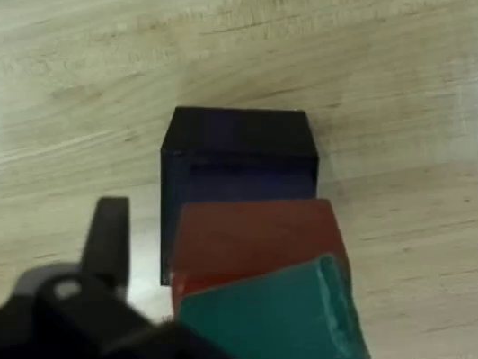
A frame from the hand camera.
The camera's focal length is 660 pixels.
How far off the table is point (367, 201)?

It's 0.0 centimetres up.

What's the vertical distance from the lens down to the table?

It's 33.0 centimetres up.

